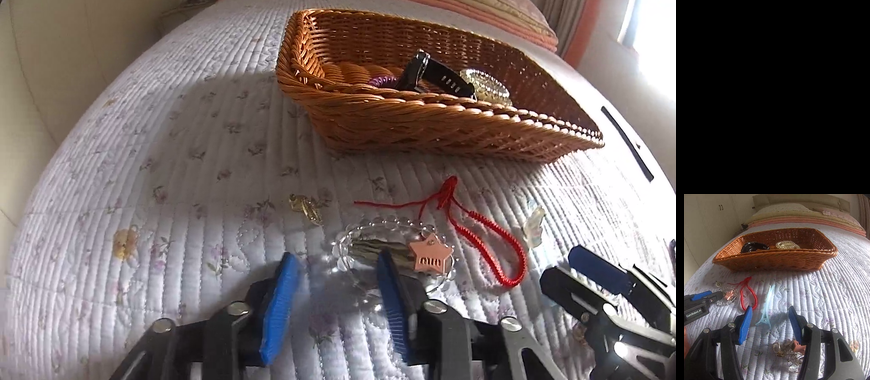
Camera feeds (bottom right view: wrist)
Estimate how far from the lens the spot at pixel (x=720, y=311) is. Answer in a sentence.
Along the camera's viewing axis, the spot at pixel (x=720, y=311) is 0.141 m out.
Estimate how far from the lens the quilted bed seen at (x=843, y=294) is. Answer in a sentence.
Along the camera's viewing axis, the quilted bed seen at (x=843, y=294) is 0.134 m out.
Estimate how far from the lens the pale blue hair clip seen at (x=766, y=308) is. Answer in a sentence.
Along the camera's viewing axis, the pale blue hair clip seen at (x=766, y=308) is 0.137 m out.
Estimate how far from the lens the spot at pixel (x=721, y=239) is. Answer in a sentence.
Along the camera's viewing axis, the spot at pixel (x=721, y=239) is 1.110 m out.
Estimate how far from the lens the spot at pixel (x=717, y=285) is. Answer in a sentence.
Along the camera's viewing axis, the spot at pixel (x=717, y=285) is 0.195 m out.
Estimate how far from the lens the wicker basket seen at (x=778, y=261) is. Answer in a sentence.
Along the camera's viewing axis, the wicker basket seen at (x=778, y=261) is 0.160 m out.
